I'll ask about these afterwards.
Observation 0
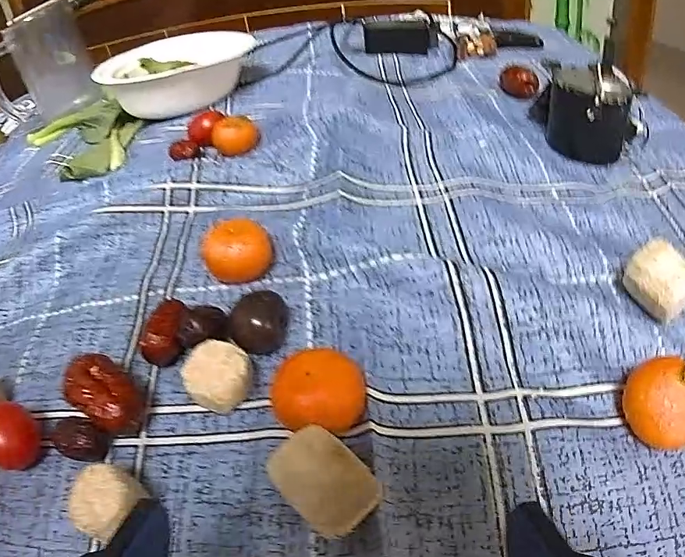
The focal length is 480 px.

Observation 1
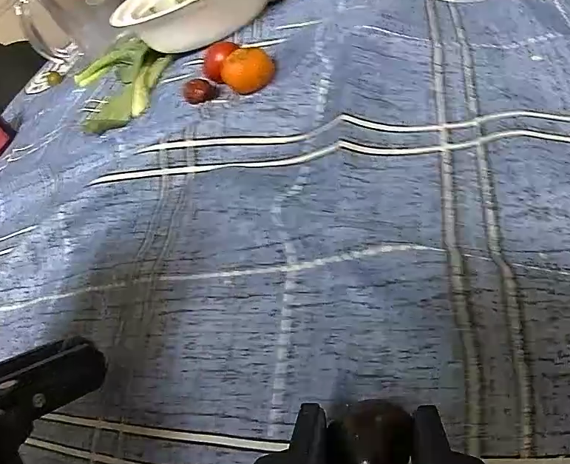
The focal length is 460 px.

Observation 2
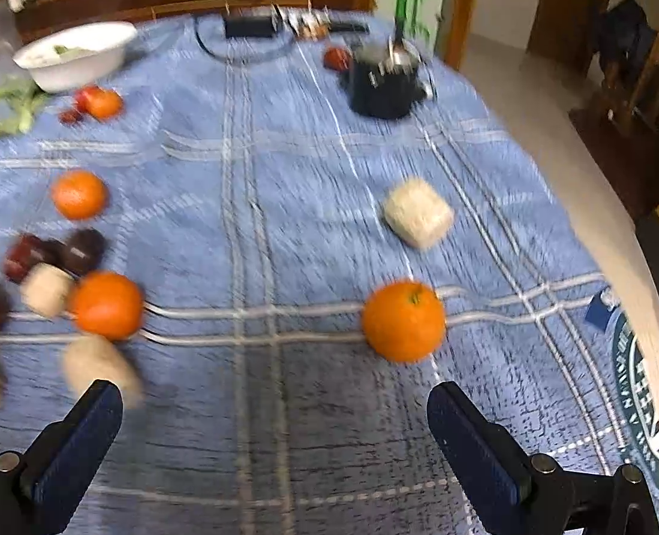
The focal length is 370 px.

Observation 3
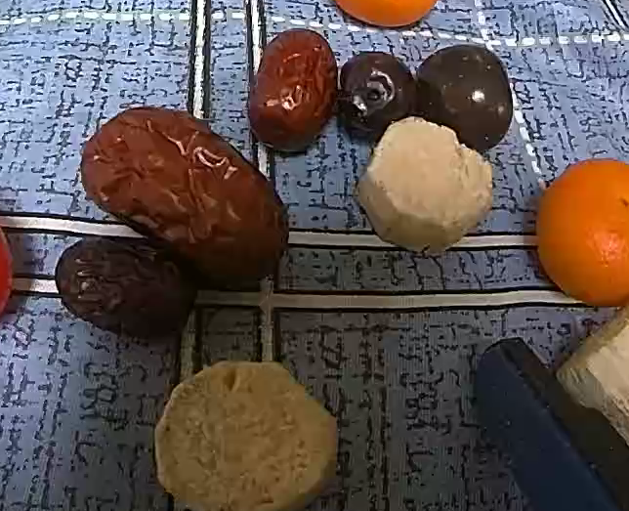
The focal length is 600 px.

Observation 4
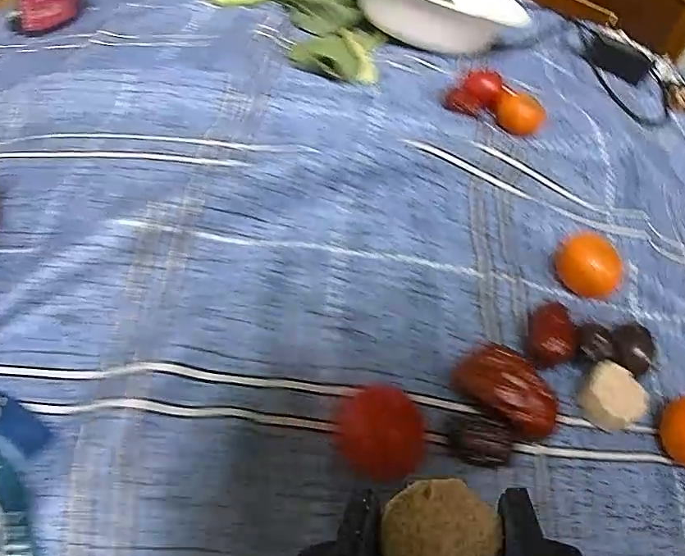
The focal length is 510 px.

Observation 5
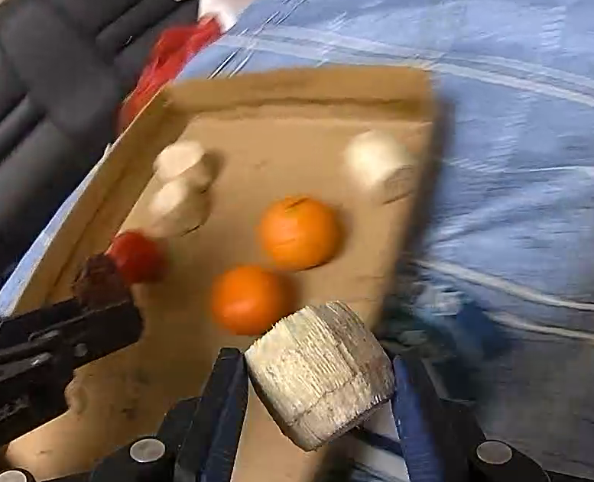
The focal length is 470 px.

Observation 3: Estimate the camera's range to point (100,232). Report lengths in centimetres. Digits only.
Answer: 12.3
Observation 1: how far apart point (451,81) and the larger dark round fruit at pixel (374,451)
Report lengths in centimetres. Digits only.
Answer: 18.2
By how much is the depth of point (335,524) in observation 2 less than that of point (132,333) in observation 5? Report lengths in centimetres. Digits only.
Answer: 7.6
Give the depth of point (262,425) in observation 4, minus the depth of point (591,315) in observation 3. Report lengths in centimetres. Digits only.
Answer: 3.9
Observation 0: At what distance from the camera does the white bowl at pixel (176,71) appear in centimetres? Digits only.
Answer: 34.3
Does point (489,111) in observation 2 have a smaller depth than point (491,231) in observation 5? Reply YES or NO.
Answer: NO
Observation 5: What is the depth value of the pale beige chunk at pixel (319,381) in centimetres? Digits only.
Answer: 10.4
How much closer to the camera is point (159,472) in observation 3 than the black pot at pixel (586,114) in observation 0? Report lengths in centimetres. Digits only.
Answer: 17.8
